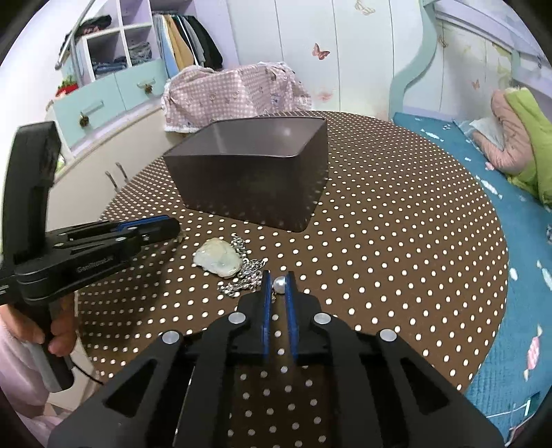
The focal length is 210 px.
Does the gap between the lens and the spot at pixel [254, 92] exceed 0.7 m?
Answer: Yes
What is the distance between the camera and the spot at pixel [194, 357]?
Answer: 0.059 m
What's the distance to the spot at pixel [427, 331] from the camera position?
Answer: 0.097 m
Is the camera more than 0.4 m away from the spot at pixel [138, 162]?
Answer: Yes
Tell me the distance from the viewpoint to the spot at pixel [187, 219].
Answer: 0.214 m
Which of these is closer to the viewer: the spot at pixel [316, 232] or the spot at pixel [133, 164]?
Answer: The spot at pixel [316, 232]
How far is it from the spot at pixel [427, 331] over to the spot at pixel [133, 164]?
Answer: 1.128 m
